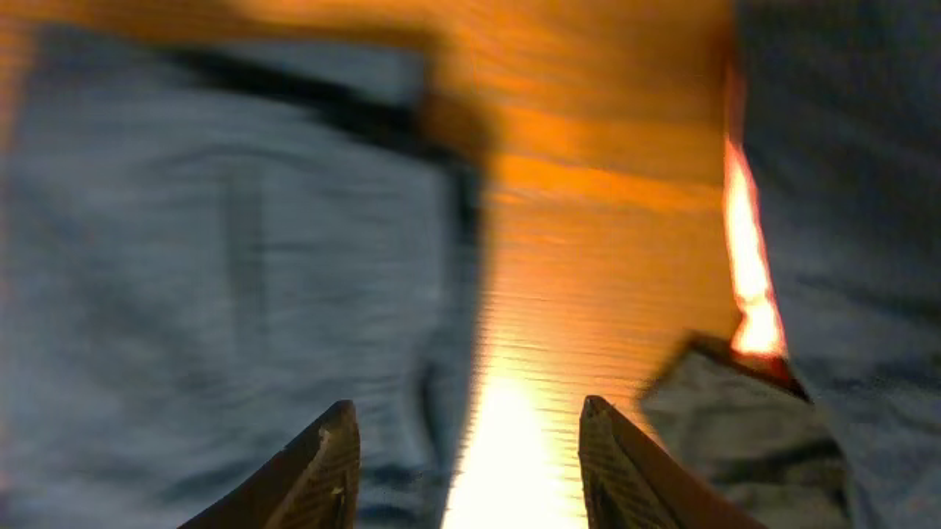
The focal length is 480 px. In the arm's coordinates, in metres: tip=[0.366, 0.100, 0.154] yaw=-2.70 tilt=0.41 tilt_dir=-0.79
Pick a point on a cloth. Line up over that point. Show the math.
Cloth: pixel (240, 210)
Where the gripper would land: (511, 315)
Gap right in the picture ≈ -0.151 m
Gap up in the picture ≈ 0.056 m
Picture right, in the arm's axes = (cos(yaw), sin(yaw)) = (cos(-2.70), sin(-2.70)) = (-0.904, -0.427)
Picture up, in the arm's axes = (-sin(yaw), cos(yaw)) = (0.427, -0.904)
Move = gap right × picture right + gap up × picture up = -0.151 × (-0.904, -0.427) + 0.056 × (0.427, -0.904) = (0.160, 0.014) m
Target = tip + move = (0.366, 0.100) + (0.160, 0.014) = (0.526, 0.114) m
Length of the move = √(0.160² + 0.014²) = 0.161 m
Lined up to begin with (within 0.02 m)? 0.161 ≥ 0.02, so no
